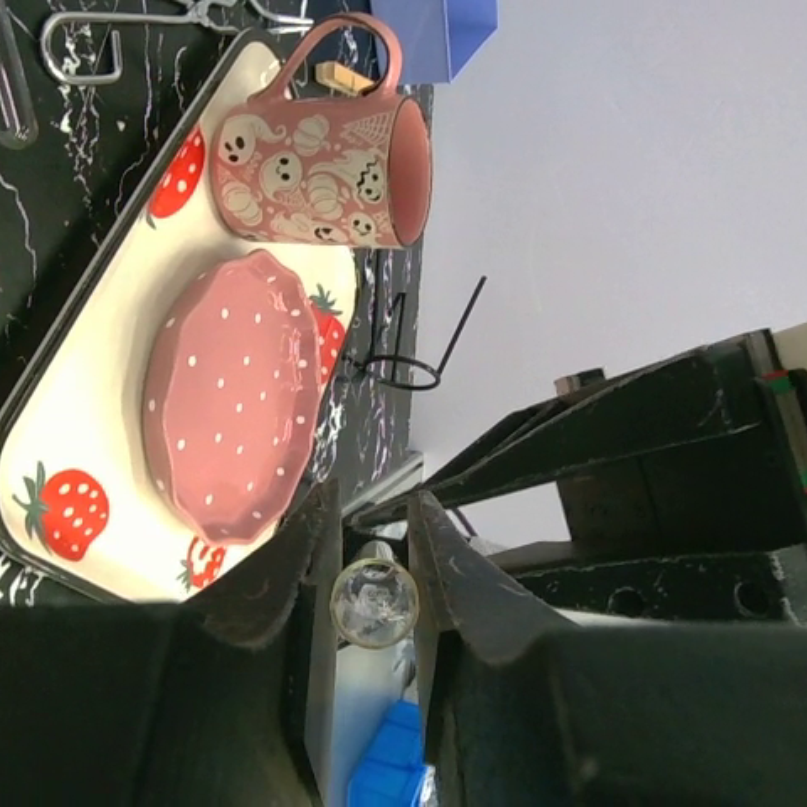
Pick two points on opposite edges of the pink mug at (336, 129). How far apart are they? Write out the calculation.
True size ≈ 12.9 cm
Edges: (217, 129), (427, 129)
Size in pixels = 427 - 217 = 210 px
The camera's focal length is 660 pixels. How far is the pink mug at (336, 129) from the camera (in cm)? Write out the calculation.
Depth = focal length * true size / size in pixels = 660 * 12.9 / 210 = 40.5 cm
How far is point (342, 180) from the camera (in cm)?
36.6
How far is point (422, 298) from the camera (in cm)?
89.7
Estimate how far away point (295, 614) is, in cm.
7.5
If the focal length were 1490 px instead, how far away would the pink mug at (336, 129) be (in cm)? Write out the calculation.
Depth = focal length * true size / size in pixels = 1490 * 12.9 / 210 = 91.5 cm
